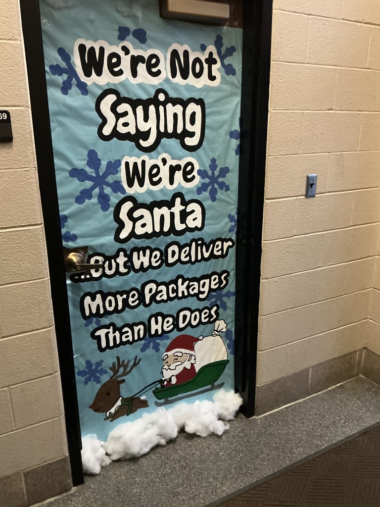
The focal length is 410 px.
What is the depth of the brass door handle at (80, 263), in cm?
167.8
